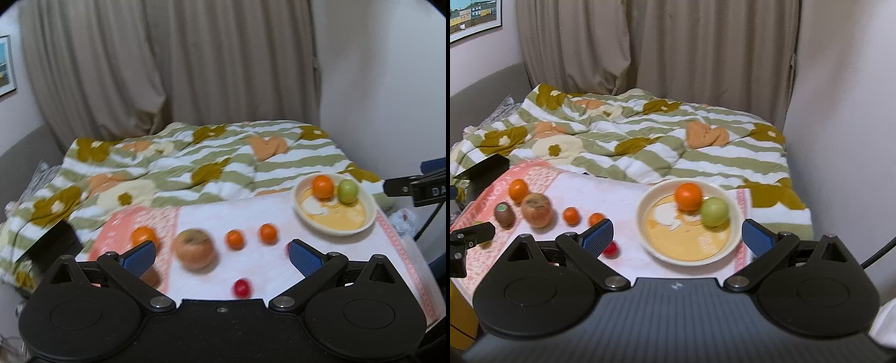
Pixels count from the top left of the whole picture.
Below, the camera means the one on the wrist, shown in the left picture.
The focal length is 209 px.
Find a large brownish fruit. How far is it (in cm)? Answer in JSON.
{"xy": [194, 249], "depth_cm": 32.1}
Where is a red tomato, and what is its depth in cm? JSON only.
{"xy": [241, 288], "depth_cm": 29.2}
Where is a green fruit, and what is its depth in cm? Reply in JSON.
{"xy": [347, 191], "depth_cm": 40.2}
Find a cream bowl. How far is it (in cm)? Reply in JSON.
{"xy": [368, 220], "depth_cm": 35.6}
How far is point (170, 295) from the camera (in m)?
0.317
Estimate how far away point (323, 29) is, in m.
0.895
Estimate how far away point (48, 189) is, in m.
0.853
